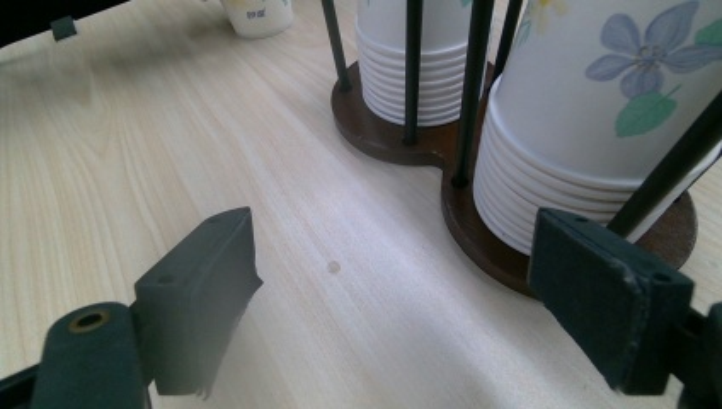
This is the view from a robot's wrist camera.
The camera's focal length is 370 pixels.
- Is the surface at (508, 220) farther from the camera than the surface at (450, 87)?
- nope
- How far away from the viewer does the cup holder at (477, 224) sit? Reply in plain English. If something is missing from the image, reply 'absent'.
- About 167 mm.
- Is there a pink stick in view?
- nope
